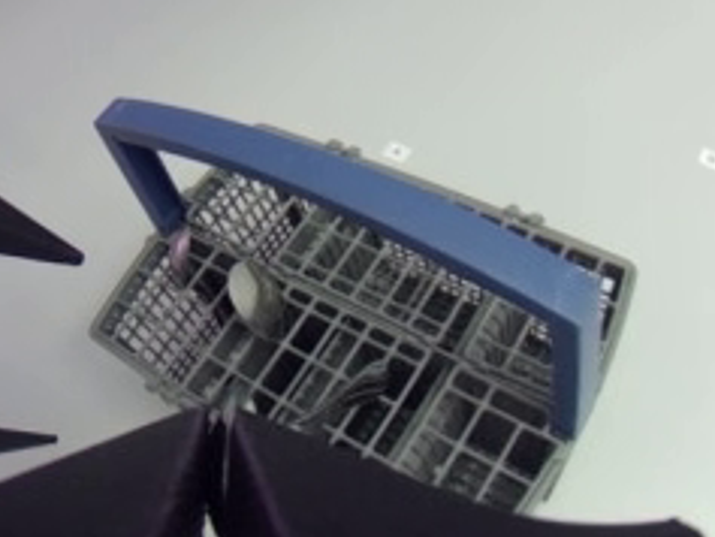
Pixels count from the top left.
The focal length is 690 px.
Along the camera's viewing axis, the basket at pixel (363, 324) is 30.0 cm out.
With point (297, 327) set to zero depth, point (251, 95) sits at 26.2 cm.
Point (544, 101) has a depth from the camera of 49.8 cm.
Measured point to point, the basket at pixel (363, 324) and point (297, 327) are 2.9 cm apart.
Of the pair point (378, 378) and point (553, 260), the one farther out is point (378, 378).
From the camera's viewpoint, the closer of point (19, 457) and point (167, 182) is point (167, 182).
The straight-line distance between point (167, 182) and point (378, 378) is 13.7 cm.
